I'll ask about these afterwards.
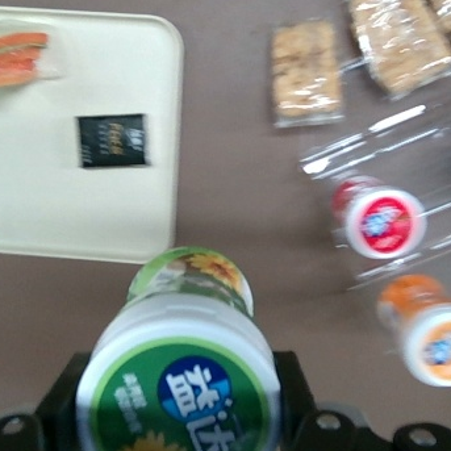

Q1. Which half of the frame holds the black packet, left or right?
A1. left

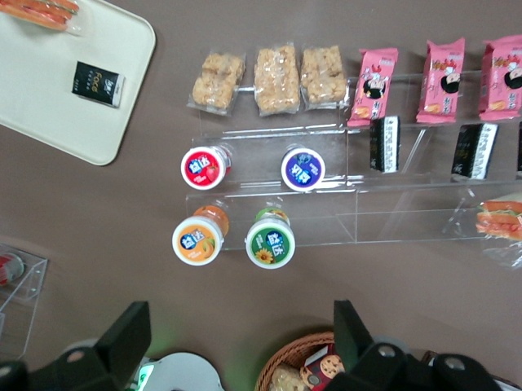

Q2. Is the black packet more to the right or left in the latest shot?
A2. right

